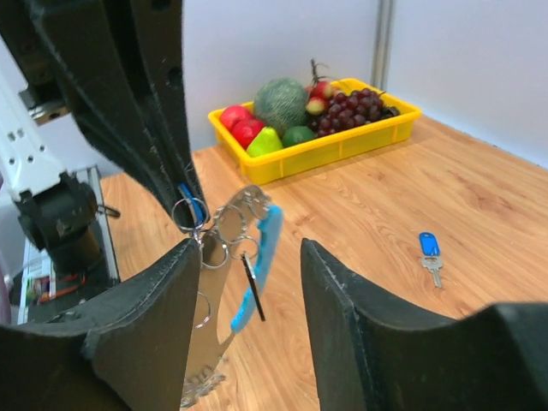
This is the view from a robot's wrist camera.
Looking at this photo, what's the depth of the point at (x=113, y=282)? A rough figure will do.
roughly 49 centimeters
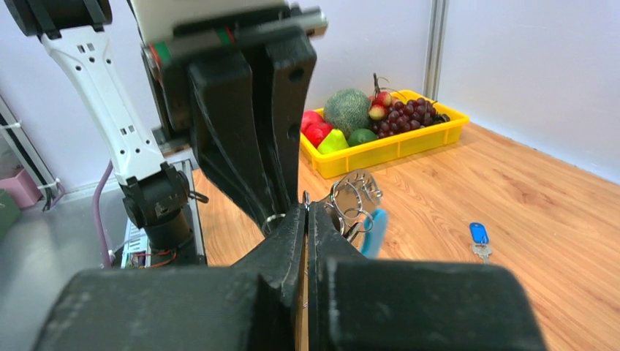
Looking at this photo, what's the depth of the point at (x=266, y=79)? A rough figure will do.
roughly 13 centimeters
